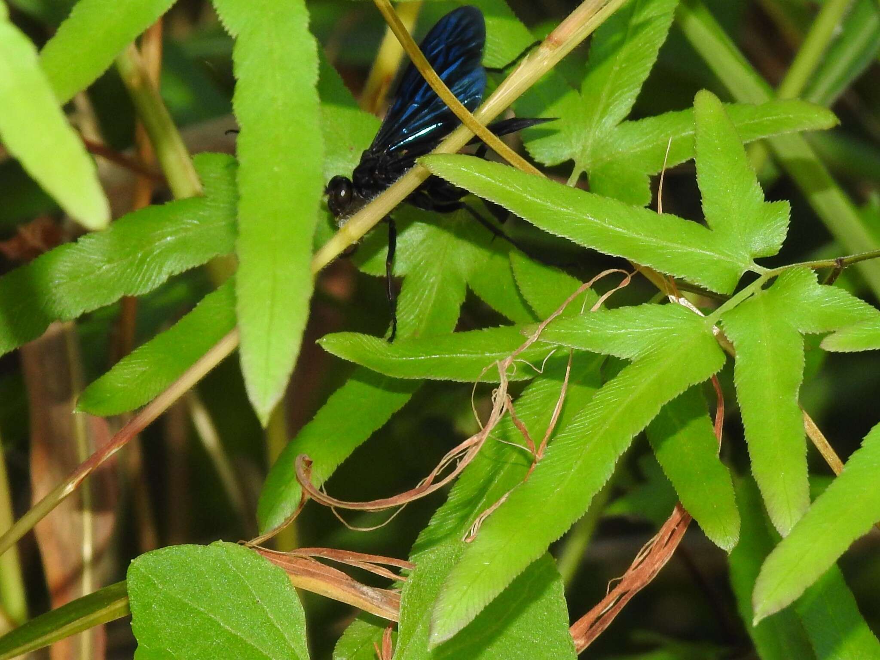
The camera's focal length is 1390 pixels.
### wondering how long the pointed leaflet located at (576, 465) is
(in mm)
~52 mm

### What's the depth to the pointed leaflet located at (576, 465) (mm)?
~171 mm

